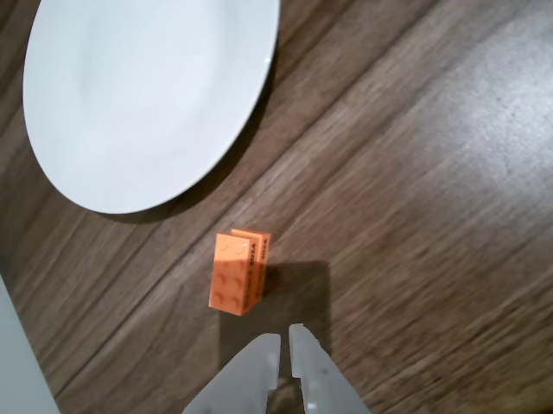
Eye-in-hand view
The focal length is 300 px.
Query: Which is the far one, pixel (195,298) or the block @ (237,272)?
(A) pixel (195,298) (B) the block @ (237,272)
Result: A
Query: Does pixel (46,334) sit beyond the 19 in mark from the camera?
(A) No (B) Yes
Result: A
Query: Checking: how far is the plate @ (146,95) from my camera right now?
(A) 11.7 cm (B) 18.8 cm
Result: B
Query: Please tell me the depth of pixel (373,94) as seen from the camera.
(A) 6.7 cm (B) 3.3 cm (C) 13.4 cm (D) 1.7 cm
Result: C
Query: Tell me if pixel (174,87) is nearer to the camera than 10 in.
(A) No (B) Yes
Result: B
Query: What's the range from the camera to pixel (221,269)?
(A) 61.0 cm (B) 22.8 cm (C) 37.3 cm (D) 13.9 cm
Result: D
